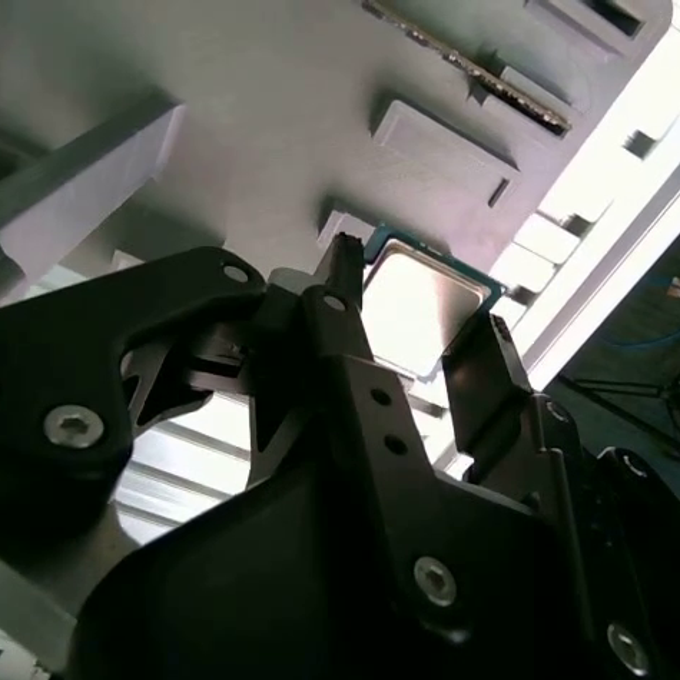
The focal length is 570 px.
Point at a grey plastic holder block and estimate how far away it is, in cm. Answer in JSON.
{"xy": [407, 132], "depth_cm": 20.8}
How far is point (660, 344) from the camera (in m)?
1.305
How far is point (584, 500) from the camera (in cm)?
9.0
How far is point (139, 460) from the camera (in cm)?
32.9
